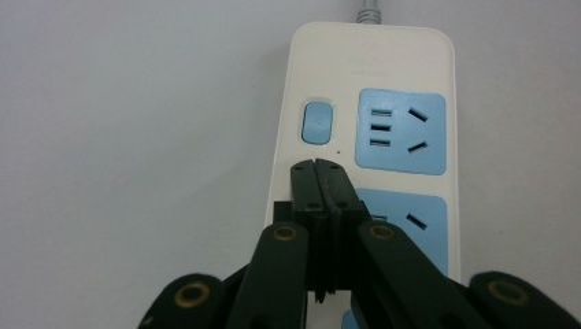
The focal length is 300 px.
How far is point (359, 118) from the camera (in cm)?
11.9
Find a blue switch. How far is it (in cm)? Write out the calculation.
Pixel: (317, 122)
Edges: (302, 121), (331, 124)
Size in the image = √((331 - 302)² + (124 - 121)²) = 29 px
Actual size ≈ 1.2 cm
Distance = focal length × actual size / size in the image = 300 × 1.2 / 29 = 12.4 cm
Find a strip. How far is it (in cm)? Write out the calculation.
Pixel: (369, 82)
Edges: (279, 131), (456, 156)
Size in the image = √((456 - 279)² + (156 - 131)²) = 179 px
Actual size ≈ 6.9 cm
Distance = focal length × actual size / size in the image = 300 × 6.9 / 179 = 11.6 cm
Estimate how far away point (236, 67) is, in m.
0.162
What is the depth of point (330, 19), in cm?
16.7
